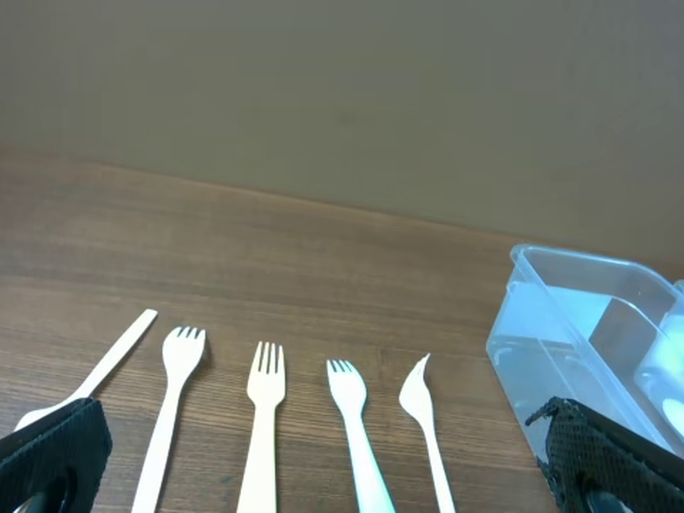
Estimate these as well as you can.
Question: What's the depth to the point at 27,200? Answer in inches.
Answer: 19 inches or so.

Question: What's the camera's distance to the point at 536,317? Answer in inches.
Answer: Roughly 13 inches from the viewpoint.

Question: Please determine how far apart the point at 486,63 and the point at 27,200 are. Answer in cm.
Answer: Just about 53 centimeters.

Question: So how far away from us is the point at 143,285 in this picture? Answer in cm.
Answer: Its depth is about 39 centimeters.

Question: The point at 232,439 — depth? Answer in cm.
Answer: Somewhere near 28 centimeters.

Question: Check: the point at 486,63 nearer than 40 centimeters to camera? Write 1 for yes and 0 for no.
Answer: 0

